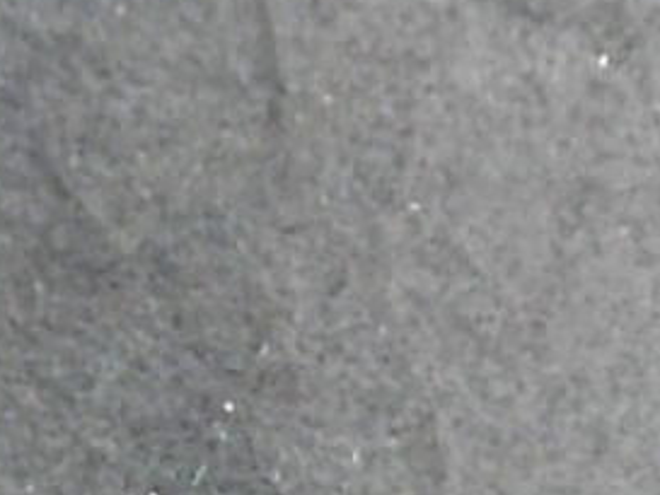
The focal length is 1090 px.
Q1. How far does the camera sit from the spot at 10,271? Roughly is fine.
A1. About 12 centimeters

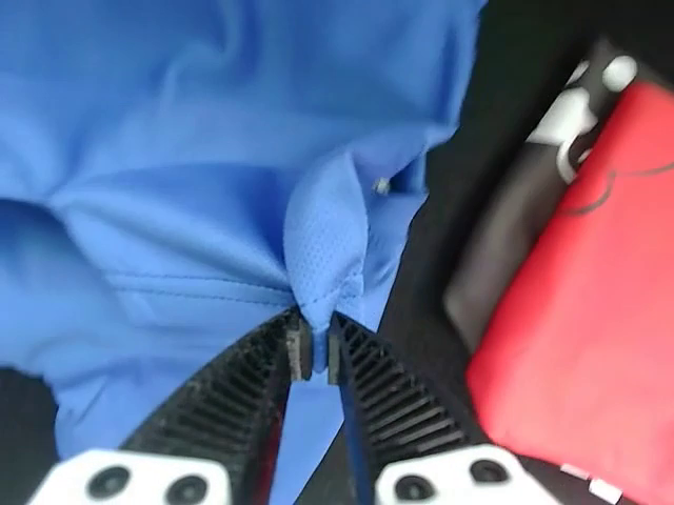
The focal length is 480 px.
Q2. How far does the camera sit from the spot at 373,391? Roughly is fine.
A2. About 10 centimeters

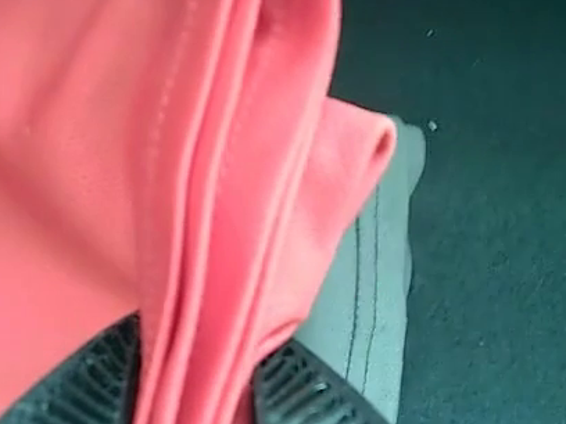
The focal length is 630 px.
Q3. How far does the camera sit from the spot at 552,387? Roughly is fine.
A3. About 25 centimeters

